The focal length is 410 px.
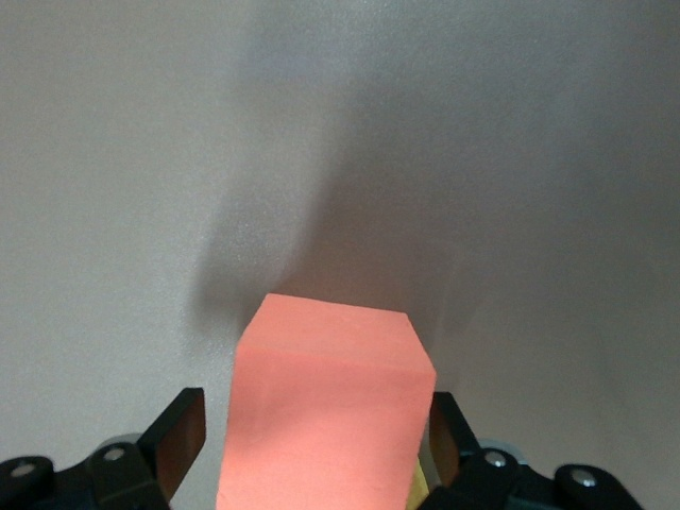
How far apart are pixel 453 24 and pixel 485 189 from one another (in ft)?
0.219

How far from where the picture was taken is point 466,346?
18.8 centimetres

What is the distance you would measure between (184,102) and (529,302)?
0.171m

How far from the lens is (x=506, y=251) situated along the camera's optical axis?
0.180 metres

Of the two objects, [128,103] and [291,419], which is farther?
[128,103]

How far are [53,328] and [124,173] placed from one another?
77 mm

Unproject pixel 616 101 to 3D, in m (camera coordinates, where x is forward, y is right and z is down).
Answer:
(0.169, 0.114, -0.066)

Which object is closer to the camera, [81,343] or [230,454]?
[230,454]

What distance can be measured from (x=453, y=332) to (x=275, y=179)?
104 millimetres

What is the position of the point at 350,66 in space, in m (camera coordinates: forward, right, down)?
(0.164, 0.003, -0.077)

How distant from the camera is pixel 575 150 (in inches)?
6.80

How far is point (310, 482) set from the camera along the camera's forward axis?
132 millimetres

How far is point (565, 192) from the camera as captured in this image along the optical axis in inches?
6.93

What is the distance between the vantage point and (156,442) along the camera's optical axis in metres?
0.116

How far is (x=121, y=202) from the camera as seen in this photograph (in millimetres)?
172

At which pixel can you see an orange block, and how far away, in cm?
(323, 408), 12.8 cm

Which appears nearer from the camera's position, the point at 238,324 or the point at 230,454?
the point at 230,454

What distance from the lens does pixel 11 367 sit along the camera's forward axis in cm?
18.4
